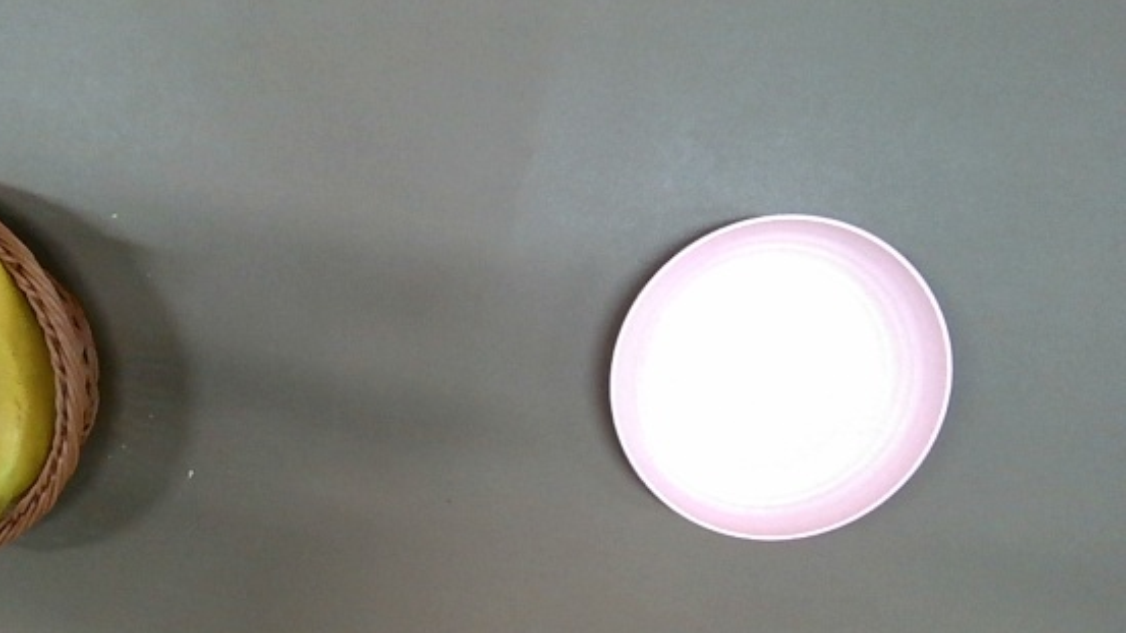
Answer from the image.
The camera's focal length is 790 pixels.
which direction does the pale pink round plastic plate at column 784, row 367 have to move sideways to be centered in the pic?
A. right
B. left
B
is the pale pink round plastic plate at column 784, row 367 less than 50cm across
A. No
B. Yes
B
